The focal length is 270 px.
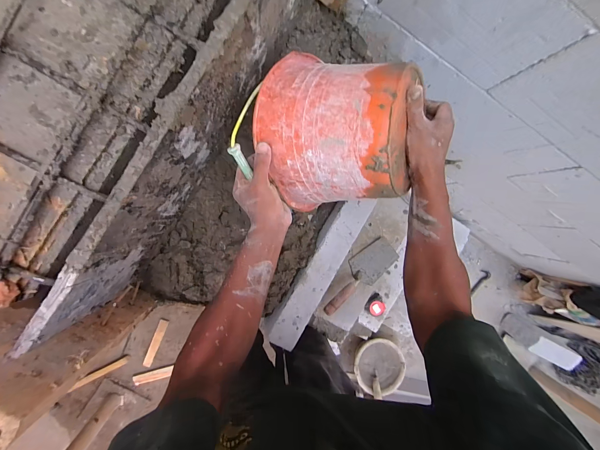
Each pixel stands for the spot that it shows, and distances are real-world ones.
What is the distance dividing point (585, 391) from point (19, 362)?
263.1 cm

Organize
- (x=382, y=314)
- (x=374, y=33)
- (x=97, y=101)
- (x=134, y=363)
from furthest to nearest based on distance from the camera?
(x=134, y=363)
(x=382, y=314)
(x=374, y=33)
(x=97, y=101)

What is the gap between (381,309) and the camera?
1133 mm

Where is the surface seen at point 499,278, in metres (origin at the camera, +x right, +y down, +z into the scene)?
(1.146, 0.310, 1.547)

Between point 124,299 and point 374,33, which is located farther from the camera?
point 374,33

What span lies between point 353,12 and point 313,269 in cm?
60.1

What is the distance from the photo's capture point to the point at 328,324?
38.10 inches

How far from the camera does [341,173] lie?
1.296 feet

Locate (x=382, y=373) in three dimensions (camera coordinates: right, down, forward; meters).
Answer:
(0.440, 0.786, 1.429)

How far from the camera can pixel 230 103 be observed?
443 mm

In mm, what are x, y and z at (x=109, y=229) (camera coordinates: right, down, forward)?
(-221, 5, 311)

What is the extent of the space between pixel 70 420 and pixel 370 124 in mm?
2038

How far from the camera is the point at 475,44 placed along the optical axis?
1.707ft

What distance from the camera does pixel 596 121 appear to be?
0.54 meters

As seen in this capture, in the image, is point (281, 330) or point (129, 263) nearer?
point (129, 263)

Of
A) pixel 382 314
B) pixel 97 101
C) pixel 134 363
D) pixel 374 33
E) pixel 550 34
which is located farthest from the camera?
pixel 134 363

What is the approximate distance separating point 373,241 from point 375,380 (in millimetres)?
913

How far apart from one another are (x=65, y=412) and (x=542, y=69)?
89.62 inches

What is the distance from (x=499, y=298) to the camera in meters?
1.57

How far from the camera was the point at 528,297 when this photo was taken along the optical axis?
1.46m

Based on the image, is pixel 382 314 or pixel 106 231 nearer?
pixel 106 231

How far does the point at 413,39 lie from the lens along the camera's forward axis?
574 mm

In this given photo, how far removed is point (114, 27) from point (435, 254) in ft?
1.84
